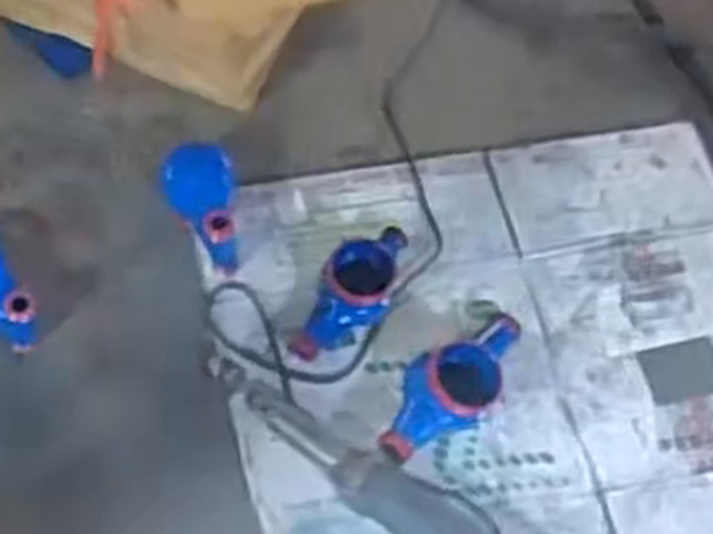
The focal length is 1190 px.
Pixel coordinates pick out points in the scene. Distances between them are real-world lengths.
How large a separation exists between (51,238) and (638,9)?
0.811 m

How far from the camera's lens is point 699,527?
132.7 cm

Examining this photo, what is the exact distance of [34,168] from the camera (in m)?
1.384

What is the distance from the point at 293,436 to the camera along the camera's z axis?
4.064 feet

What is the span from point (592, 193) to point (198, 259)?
0.480m

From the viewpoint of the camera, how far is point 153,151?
55.36 inches

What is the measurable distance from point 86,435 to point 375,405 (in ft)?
1.030

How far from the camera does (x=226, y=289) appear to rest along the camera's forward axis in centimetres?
131.2

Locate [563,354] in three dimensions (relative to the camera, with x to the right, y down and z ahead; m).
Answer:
(0.223, 0.099, 1.368)

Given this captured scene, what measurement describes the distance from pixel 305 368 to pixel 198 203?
21.8 centimetres

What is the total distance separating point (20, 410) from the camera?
1.242 meters

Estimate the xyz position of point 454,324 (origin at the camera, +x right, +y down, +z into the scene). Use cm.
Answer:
(10.4, 6.6, 135.8)

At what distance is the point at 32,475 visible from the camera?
1.222m

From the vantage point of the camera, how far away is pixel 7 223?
130.0cm

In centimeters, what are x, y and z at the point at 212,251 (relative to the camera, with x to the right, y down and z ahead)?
(-15.8, -1.7, 129.0)

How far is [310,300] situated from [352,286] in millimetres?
54

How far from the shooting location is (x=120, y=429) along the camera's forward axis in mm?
1257
